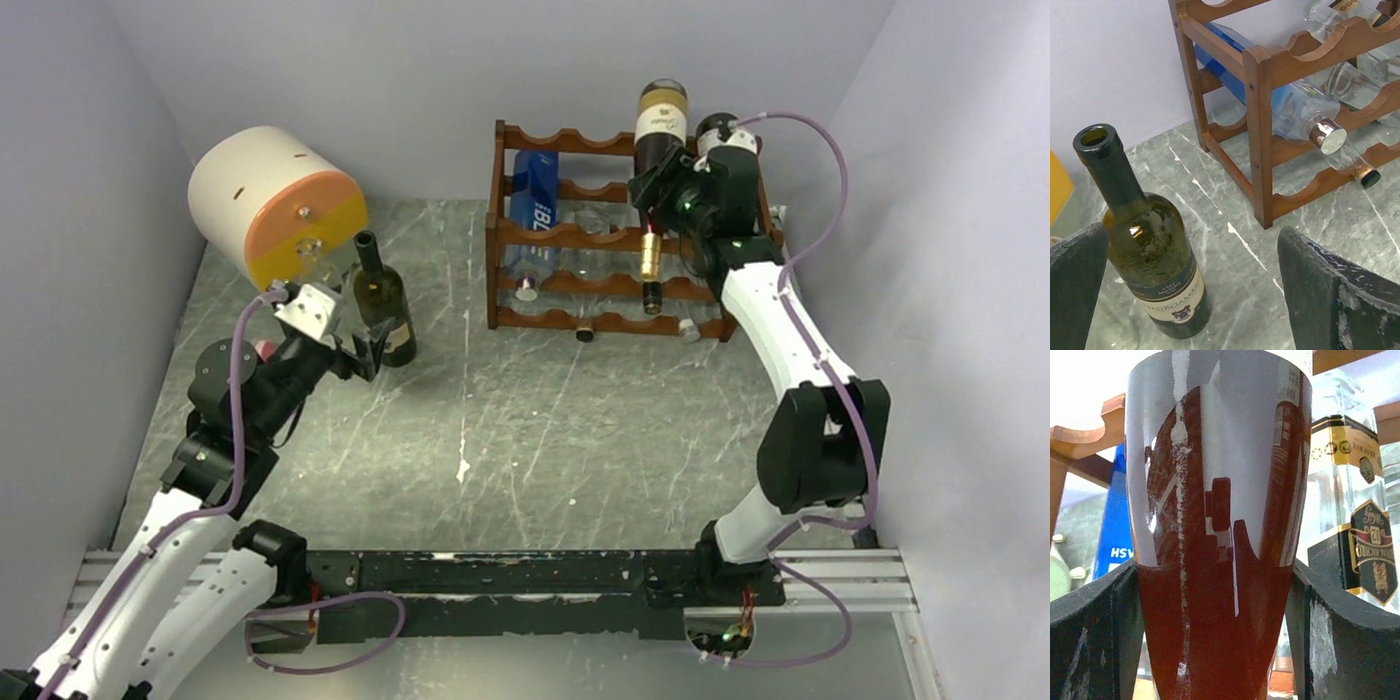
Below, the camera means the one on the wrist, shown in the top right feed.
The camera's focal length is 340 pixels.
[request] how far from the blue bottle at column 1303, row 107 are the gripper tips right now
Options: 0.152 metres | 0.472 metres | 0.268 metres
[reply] 0.268 metres
